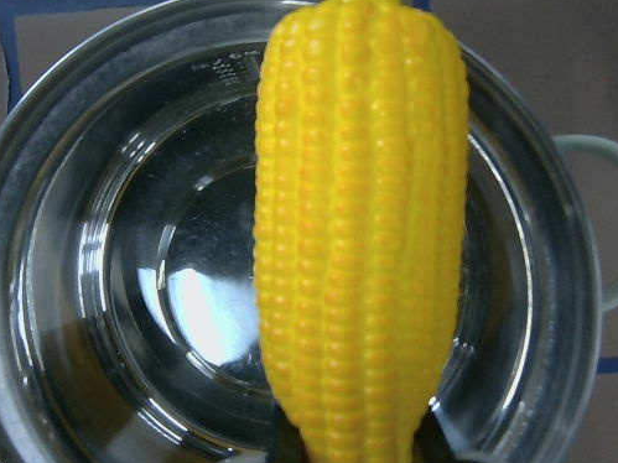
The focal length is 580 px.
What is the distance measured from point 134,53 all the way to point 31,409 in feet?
0.470

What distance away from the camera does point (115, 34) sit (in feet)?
0.682

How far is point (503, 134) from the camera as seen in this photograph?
0.211 meters

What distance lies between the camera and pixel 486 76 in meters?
0.203

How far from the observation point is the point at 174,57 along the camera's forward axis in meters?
0.219

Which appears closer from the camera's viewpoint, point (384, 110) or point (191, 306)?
point (384, 110)

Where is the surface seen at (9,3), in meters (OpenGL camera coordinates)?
(-0.173, 0.132, -0.328)

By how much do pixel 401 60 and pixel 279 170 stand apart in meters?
0.036

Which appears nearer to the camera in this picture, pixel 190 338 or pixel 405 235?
pixel 405 235

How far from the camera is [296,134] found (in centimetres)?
12.8

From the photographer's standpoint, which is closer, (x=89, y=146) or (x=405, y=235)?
(x=405, y=235)

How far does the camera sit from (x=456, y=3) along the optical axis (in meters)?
0.331

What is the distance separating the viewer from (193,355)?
305 mm

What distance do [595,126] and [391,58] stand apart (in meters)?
0.263

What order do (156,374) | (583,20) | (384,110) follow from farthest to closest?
(583,20), (156,374), (384,110)

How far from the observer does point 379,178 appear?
0.409 ft

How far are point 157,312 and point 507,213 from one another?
180mm

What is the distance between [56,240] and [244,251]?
0.309 ft

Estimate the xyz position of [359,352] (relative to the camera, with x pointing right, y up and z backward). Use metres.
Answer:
(0.011, -0.027, -0.127)

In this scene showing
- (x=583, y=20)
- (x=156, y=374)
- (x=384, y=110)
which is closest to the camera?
(x=384, y=110)

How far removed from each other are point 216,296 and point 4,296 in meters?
0.107

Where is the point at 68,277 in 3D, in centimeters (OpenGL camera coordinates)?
(-10.8, -2.1, -25.9)

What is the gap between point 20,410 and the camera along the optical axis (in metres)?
0.223
